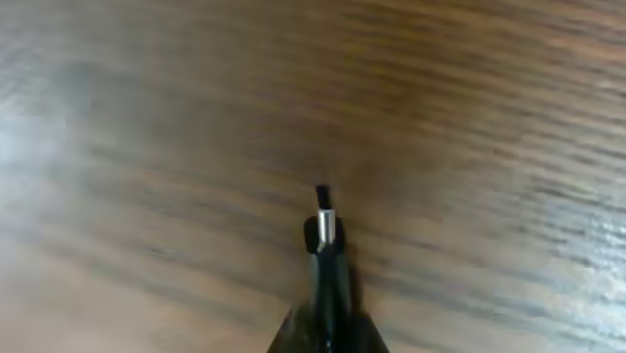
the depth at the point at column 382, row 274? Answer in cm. about 9.6 centimeters
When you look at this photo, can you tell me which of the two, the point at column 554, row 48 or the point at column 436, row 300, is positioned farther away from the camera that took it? the point at column 436, row 300
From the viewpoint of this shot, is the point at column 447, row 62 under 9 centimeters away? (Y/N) Y
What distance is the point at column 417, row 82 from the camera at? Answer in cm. about 7.8 centimeters
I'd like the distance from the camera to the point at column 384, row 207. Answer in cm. about 8.9 centimeters
